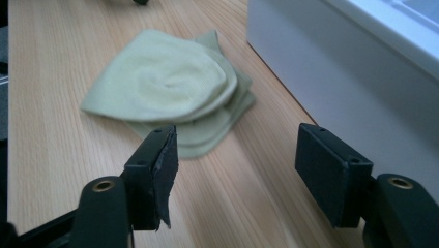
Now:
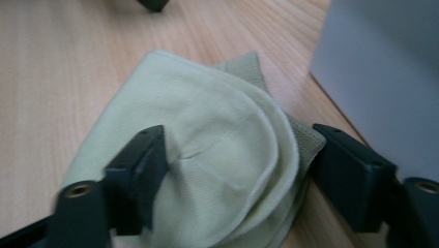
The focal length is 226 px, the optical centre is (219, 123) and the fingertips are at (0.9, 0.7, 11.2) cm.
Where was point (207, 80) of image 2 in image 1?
[182, 46]
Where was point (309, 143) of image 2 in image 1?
[243, 80]
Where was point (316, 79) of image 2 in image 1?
[251, 45]
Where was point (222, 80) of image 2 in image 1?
[192, 46]
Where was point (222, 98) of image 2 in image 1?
[192, 56]
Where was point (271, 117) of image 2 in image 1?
[223, 66]
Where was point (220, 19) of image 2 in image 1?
[188, 10]
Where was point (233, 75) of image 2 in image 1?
[199, 44]
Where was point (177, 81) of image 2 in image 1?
[162, 45]
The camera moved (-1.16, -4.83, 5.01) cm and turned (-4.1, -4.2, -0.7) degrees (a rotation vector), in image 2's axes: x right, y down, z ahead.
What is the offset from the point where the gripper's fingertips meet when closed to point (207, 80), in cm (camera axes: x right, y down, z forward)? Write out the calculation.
In image 1: (182, 46)
Lens distortion: small
Corrected for the turn = (182, 46) rotated by (4.1, 4.2, 0.7) degrees = (199, 28)
Disparity in y = 28 - 80 = -52 px
Pixels from centre = 28 - 123 = -95 px
Depth = (focal length * move down - pixels from centre * move ahead) / disparity = (226 * (-4.83) - (-95) * 5.01) / (-52) = (-1091.58 - (-475.95)) / (-52) = -615.63 / (-52) = 11.8 cm
Right of the camera = (x - centre x) * depth / focal length = (207 - 219) * 11.8 / 226 = -0.6 cm
Down from the camera = (y - centre y) * depth / focal length = (80 - 123) * 11.8 / 226 = -2.2 cm
From the fingertips = (right, down, depth) - fingertips = (-0.6, -2.2, 11.8) - (0.9, 0.7, 11.2) = (-1.5, -2.9, 0.6) cm
Would the fingertips close on that exact spot? no
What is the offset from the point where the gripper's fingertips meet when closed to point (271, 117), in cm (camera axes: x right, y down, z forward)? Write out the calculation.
In image 1: (223, 66)
Lens distortion: small
Corrected for the turn = (223, 66) rotated by (4.1, 4.2, 0.7) degrees = (241, 48)
Disparity in y = 48 - 117 = -69 px
Pixels from centre = 48 - 123 = -75 px
Depth = (focal length * move down - pixels from centre * move ahead) / disparity = (226 * (-4.83) - (-75) * 5.01) / (-69) = (-1091.58 - (-375.75)) / (-69) = -715.83 / (-69) = 10.4 cm
Right of the camera = (x - centre x) * depth / focal length = (271 - 219) * 10.4 / 226 = 2.4 cm
Down from the camera = (y - centre y) * depth / focal length = (117 - 123) * 10.4 / 226 = -0.3 cm
From the fingertips = (right, down, depth) - fingertips = (2.4, -0.3, 10.4) - (0.9, 0.7, 11.2) = (1.5, -1.0, -0.8) cm
Would the fingertips close on that exact spot? maybe
